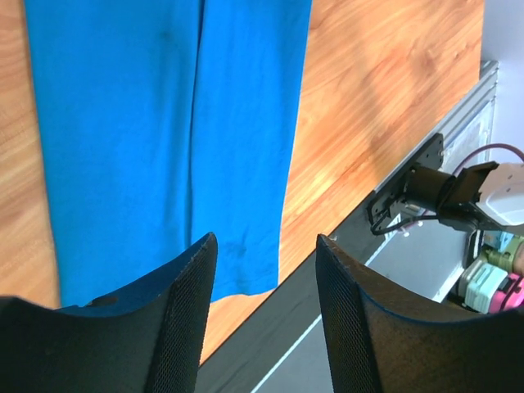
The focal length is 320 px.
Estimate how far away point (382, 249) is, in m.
0.549
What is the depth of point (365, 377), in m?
0.074
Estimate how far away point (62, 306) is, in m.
0.246
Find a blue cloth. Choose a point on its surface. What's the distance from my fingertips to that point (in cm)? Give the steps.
Where the fingertips would meet: pixel (265, 242), depth ≈ 14.9 cm
Blue cloth: pixel (168, 97), depth ≈ 24.1 cm
Ahead = object depth − fingertip depth = 24.1 − 14.9 = 9.2 cm
Right of the fingertips ≈ -7.4 cm
Down from the fingertips ≈ -9.7 cm
Straight-line distance = √(ahead² + right² + down²) = √(9.2² + (-7.4)² + (-9.7)²) = 15.3 cm
